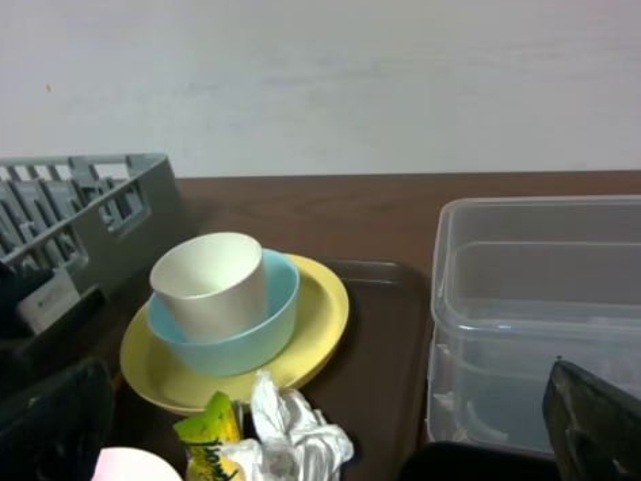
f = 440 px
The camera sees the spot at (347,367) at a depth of 12.6 inches.
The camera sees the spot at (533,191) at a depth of 19.9 inches.
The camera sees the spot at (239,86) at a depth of 23.8 inches.
